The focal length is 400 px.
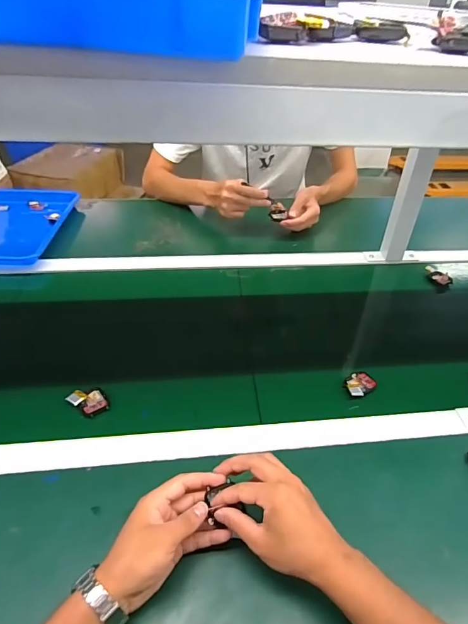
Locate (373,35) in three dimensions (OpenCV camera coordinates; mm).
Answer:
(117, -226, 349)

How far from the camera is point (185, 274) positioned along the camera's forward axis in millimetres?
1267

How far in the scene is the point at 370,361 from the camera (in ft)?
3.34

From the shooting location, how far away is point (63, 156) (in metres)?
2.43

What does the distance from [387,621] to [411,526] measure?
0.14 meters

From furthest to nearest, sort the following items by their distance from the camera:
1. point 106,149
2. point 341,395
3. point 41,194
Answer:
point 106,149 > point 41,194 > point 341,395

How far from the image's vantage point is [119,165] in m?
2.44

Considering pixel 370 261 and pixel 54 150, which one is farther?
pixel 54 150

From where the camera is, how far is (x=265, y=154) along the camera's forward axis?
1068mm

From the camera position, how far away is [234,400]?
62.1 centimetres

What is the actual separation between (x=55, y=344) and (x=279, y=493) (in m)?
1.11

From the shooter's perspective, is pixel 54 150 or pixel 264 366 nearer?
pixel 264 366

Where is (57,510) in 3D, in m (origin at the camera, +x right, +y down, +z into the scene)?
(-0.199, 0.228, 0.454)

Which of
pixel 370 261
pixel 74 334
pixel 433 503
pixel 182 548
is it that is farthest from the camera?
pixel 74 334

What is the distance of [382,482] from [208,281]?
0.91 metres

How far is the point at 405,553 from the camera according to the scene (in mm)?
401

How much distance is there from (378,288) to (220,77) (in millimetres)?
712

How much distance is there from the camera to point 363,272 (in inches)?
44.28

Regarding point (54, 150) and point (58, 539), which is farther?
point (54, 150)

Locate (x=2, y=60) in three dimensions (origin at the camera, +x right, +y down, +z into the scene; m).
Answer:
(-0.145, -0.157, 0.282)

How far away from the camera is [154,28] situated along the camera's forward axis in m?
0.24

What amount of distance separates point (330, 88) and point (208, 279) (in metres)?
1.00

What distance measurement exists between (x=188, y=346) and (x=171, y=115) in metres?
1.13
